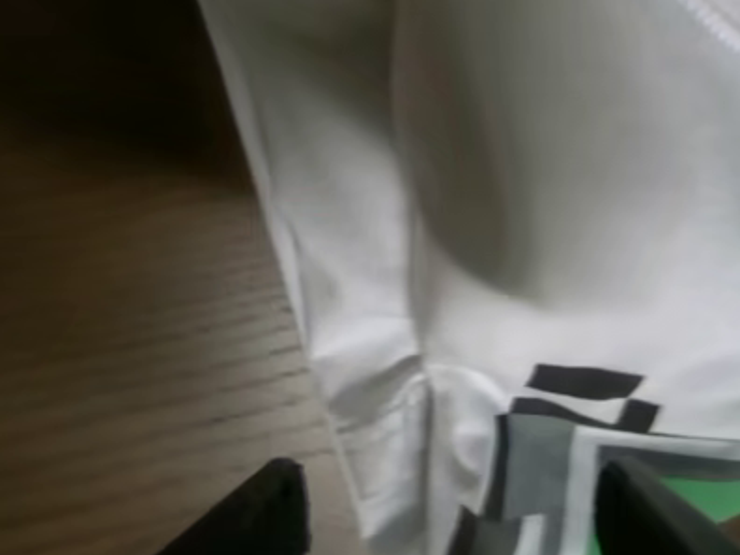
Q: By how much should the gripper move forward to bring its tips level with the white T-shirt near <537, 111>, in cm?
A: 5.6
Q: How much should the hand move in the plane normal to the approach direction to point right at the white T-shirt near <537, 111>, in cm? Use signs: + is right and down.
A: (1.8, -4.7)
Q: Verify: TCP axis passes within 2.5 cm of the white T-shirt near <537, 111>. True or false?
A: false
